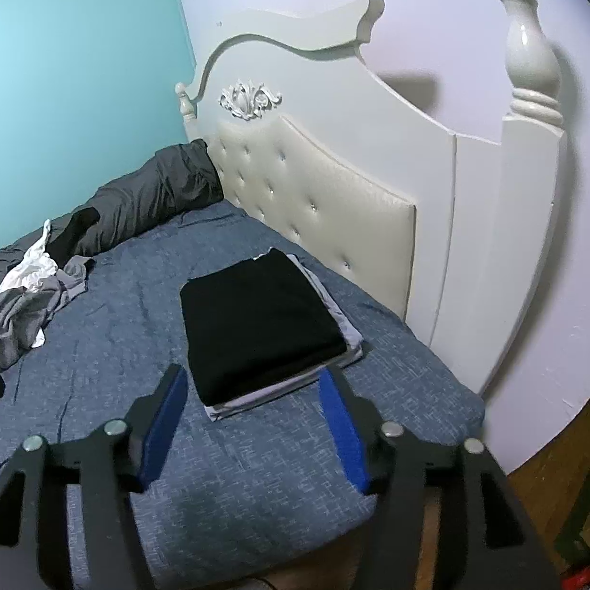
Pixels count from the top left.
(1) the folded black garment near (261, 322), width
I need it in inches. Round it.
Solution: Roughly 9 inches.
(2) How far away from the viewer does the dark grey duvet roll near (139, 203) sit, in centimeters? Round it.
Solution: Roughly 106 centimeters.
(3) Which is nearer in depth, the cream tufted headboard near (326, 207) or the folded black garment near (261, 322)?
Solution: The folded black garment.
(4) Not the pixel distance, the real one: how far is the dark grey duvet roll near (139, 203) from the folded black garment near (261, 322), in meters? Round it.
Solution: Roughly 0.87 meters.
